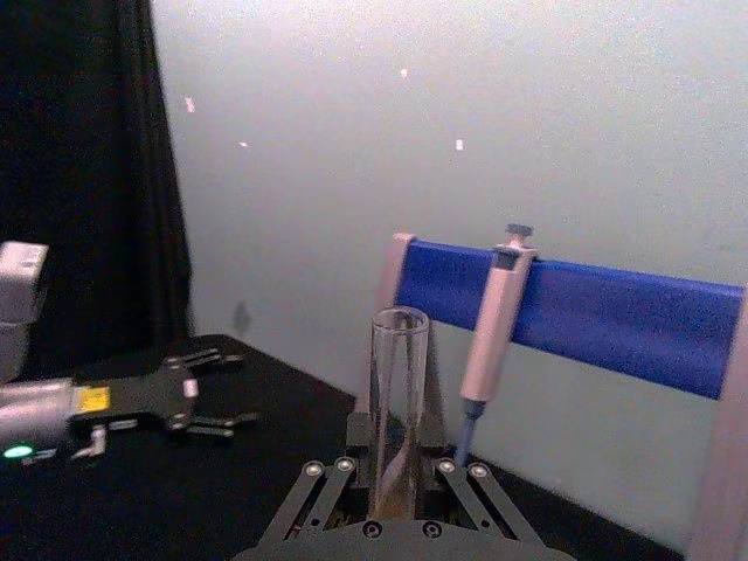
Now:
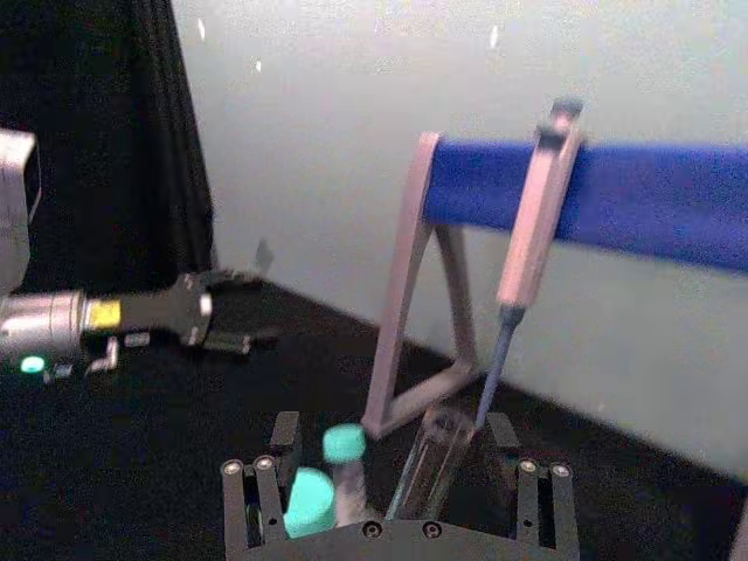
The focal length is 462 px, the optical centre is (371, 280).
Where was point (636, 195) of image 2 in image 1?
[579, 309]
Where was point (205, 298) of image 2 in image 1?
[190, 381]
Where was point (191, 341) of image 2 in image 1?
[175, 426]
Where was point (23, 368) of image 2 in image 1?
[8, 454]
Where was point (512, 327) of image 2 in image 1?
[475, 418]
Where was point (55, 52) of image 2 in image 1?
[47, 121]
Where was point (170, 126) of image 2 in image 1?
[154, 191]
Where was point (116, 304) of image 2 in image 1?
[105, 390]
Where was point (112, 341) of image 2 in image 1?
[98, 427]
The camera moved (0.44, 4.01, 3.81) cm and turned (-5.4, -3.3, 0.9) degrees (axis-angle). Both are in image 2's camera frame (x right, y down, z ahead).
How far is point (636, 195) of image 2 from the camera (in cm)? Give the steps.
Same point in image 1: (579, 309)
Lens distortion: small
With the camera's turn undone = (579, 309) rotated by (5.4, 3.3, -0.9) degrees = (612, 262)
Shift in y = 262 - 195 = 67 px
Pixels from centre = 262 - 280 = -18 px
Depth = (focal length · move down - pixels from centre · move ahead) / shift = (462 · 4.01 - (-18) · 3.81) / 67 = (1852.62 - (-68.58)) / 67 = 1921.2 / 67 = 28.7 cm
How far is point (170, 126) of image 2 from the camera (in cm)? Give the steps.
Same point in image 1: (154, 191)
Lens distortion: small
With the camera's turn undone = (154, 191) rotated by (5.4, 3.3, -0.9) degrees = (180, 151)
Shift in y = 151 - 126 = 25 px
Pixels from centre = 151 - 280 = -129 px
Depth = (focal length · move down - pixels from centre · move ahead) / shift = (462 · 4.01 - (-129) · 3.81) / 25 = (1852.62 - (-491.49)) / 25 = 2344.11 / 25 = 93.8 cm
